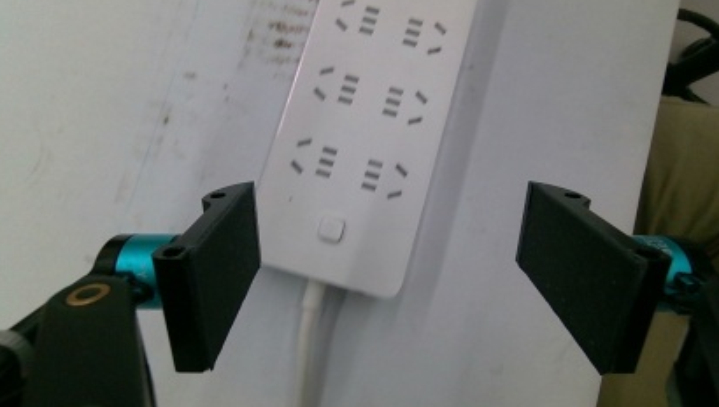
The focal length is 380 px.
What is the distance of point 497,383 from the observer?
0.726 ft

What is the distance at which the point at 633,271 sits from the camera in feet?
0.23

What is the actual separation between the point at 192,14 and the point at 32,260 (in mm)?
179

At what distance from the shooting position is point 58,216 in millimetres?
226

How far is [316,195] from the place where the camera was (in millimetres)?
201

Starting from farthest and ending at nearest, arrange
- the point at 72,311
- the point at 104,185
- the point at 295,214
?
the point at 104,185
the point at 295,214
the point at 72,311

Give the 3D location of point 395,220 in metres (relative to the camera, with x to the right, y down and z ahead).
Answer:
(0.019, 0.009, 0.201)

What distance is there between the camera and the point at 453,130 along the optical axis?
23.6 cm

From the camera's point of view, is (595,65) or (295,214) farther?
(595,65)

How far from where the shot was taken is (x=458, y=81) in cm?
23.9

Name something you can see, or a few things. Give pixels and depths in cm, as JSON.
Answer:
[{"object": "strip", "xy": [370, 123], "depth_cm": 20.6}]

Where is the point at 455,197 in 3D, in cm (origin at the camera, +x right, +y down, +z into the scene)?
(5.8, -0.4, 23.2)

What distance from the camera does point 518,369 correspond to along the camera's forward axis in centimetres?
22.2

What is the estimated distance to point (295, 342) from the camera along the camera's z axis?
0.22 metres

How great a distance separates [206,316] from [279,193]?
0.421ft

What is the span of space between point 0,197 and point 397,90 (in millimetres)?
245

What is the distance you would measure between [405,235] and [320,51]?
11.1 centimetres

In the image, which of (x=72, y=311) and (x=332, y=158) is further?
(x=332, y=158)
